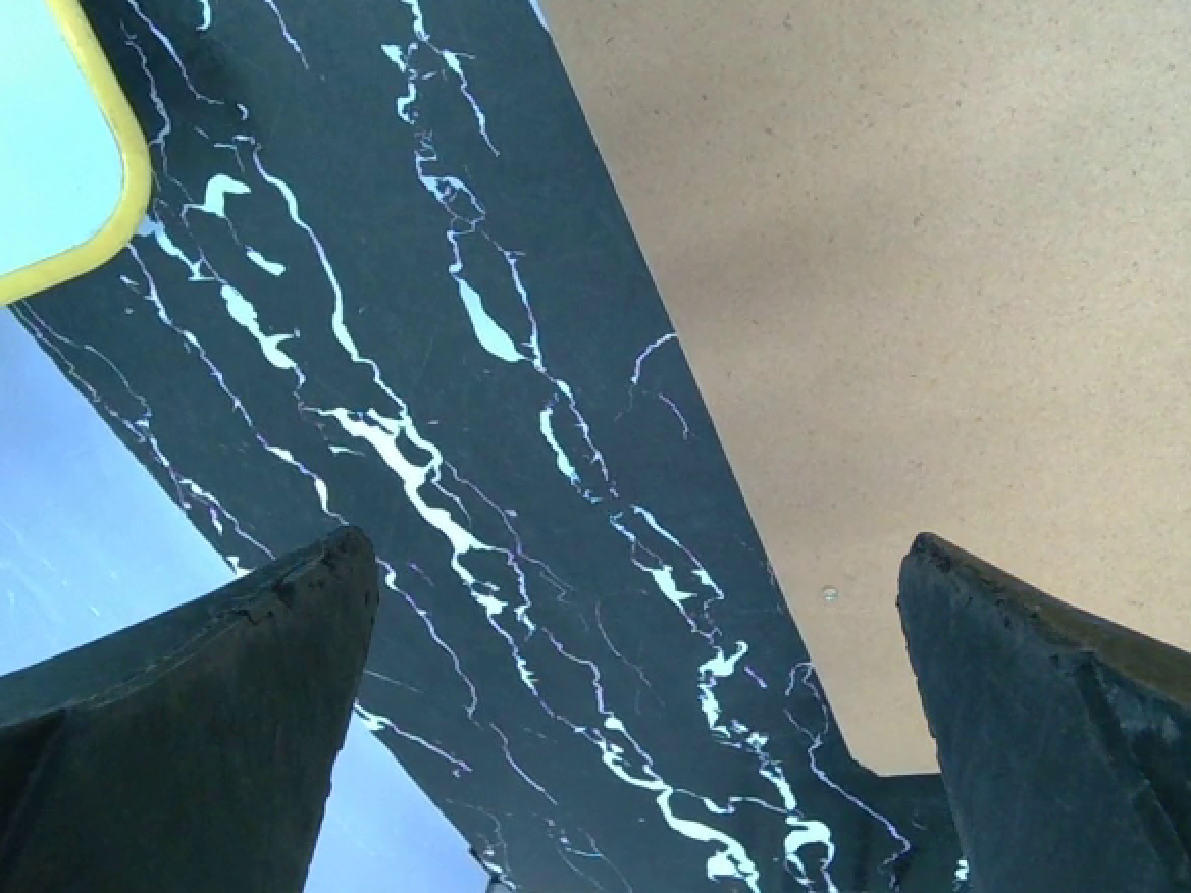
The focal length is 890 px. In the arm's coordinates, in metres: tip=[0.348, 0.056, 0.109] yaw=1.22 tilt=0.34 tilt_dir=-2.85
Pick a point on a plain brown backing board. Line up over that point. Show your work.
Plain brown backing board: pixel (1075, 198)
Where the gripper would land: (712, 311)
Error right in the image ≈ 0.076 m
Error up in the image ≈ 0.035 m
Image right, in the arm's axes = (cos(yaw), sin(yaw)) = (cos(1.22), sin(1.22)) = (0.344, 0.939)
Image up, in the arm's axes = (-sin(yaw), cos(yaw)) = (-0.939, 0.344)
Move = error right · image right + error up · image up = 0.076 · (0.344, 0.939) + 0.035 · (-0.939, 0.344) = (-0.007, 0.083) m
Goal = tip + move = (0.348, 0.056) + (-0.007, 0.083) = (0.341, 0.139) m
Length of the move = √((-0.007)² + 0.083²) = 0.083 m
Lined up before the move (within 0.02 m)? 0.083 ≥ 0.02, so no
